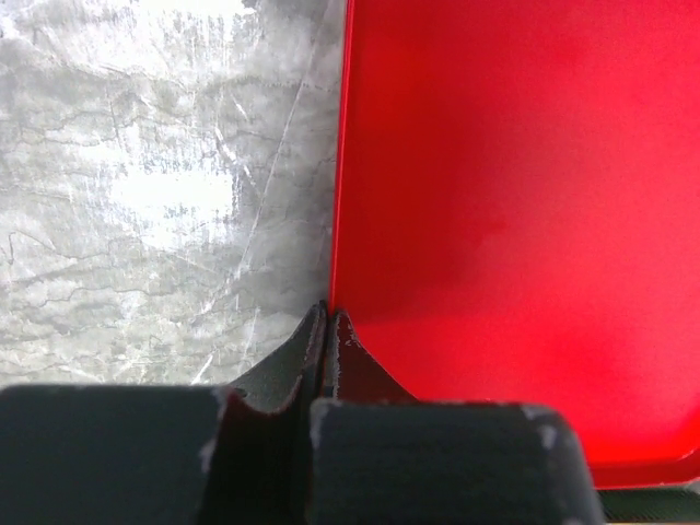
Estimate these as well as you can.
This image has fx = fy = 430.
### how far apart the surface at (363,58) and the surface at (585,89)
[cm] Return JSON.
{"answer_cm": 6.1}

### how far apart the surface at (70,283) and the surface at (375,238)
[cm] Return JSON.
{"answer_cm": 9.8}

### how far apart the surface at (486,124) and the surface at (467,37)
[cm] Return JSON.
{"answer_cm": 2.3}

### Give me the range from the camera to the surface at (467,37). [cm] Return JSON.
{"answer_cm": 10.8}

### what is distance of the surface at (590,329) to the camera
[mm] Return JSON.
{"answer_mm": 162}

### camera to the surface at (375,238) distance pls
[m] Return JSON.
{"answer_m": 0.136}

